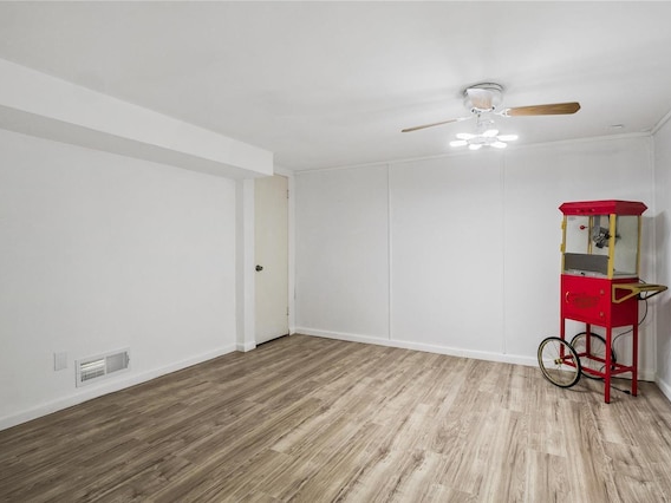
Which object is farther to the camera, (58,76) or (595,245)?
(595,245)

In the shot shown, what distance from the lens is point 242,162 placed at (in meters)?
4.04

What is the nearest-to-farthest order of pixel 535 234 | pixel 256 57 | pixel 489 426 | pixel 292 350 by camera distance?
pixel 256 57, pixel 489 426, pixel 535 234, pixel 292 350

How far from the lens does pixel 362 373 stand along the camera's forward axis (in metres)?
3.94

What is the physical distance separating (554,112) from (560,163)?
195 cm

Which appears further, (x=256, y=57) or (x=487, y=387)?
(x=487, y=387)

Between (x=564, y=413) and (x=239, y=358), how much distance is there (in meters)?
3.37

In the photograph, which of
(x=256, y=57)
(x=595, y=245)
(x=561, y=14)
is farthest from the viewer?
(x=595, y=245)

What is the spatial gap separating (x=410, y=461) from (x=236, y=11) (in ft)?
8.80

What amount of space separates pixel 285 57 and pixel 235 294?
3.29m

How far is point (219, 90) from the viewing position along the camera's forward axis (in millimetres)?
2667

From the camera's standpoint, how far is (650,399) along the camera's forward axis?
3113 millimetres

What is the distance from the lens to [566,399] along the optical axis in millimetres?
3161

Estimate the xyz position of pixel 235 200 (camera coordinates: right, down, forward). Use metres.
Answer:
(-1.27, -0.66, 4.81)

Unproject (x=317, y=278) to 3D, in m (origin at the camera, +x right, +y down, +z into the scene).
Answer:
(-0.27, 0.39, 5.54)

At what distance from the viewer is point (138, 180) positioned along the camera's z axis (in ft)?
12.1

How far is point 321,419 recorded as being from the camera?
115 inches

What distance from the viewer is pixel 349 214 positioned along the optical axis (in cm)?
525

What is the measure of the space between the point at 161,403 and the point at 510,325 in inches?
143

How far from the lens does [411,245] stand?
4791 millimetres

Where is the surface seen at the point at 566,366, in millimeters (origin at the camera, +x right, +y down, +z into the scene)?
(2482, 1236, 3925)

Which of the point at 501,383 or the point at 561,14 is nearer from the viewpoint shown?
the point at 561,14

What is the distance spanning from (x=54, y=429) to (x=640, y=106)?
5.12m
